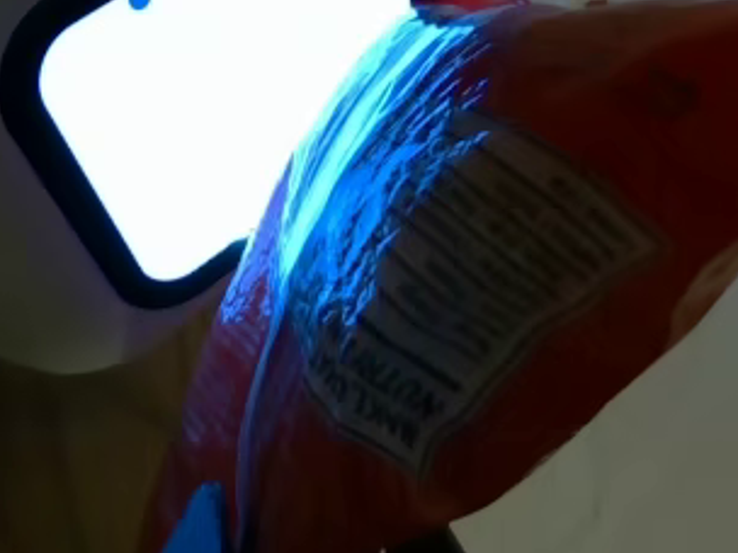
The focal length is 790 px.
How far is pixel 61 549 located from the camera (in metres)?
0.270

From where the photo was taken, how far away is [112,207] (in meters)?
0.135

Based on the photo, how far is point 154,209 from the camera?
143mm

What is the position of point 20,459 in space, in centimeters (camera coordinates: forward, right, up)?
(23.4, -10.7, -5.7)

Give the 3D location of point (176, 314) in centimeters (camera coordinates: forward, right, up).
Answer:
(16.3, -4.1, -0.8)

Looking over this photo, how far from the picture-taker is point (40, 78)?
11.1 cm

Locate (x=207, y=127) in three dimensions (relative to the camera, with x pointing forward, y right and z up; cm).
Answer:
(14.1, -3.0, 2.7)

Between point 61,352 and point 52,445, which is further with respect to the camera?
point 52,445

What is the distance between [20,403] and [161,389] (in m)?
0.068

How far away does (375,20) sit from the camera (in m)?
0.156

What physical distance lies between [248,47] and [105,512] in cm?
21.0

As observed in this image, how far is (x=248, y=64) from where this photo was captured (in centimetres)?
13.8

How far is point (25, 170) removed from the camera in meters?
0.120

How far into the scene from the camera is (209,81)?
0.135 meters

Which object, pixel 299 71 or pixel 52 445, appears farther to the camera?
pixel 52 445

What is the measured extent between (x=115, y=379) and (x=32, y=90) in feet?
0.548

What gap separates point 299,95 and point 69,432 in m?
0.156

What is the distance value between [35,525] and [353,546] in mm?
217

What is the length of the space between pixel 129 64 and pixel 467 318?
0.254ft

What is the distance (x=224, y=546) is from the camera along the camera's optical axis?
7.6 centimetres
